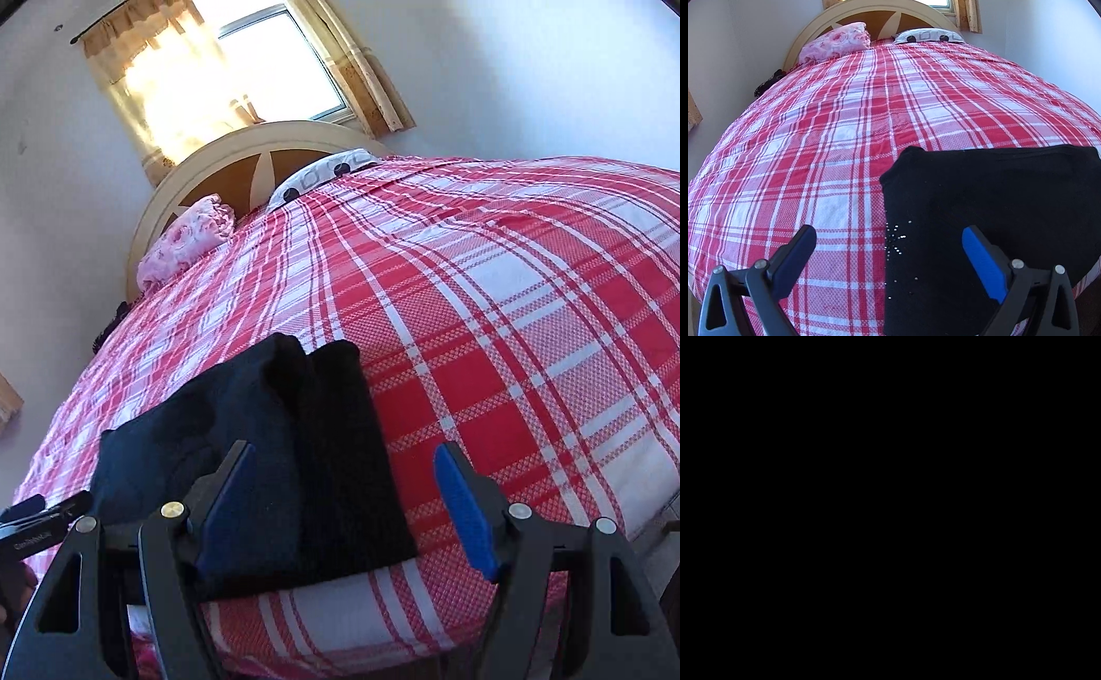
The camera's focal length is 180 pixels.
How much distance lies between the white patterned pillow located at (x=929, y=36) and the pants located at (x=994, y=210), point to point, in m? Number only.

1.508

Distance of the pants located at (x=994, y=210) from the lens, in m? Number only.

0.118

Does point (x=788, y=303) appear deeper in the image than the pink pillow located at (x=835, y=43)? (yes/no)

No.

How far is it from the pink pillow located at (x=835, y=43) over to point (x=978, y=99), in m? Number only.

1.168

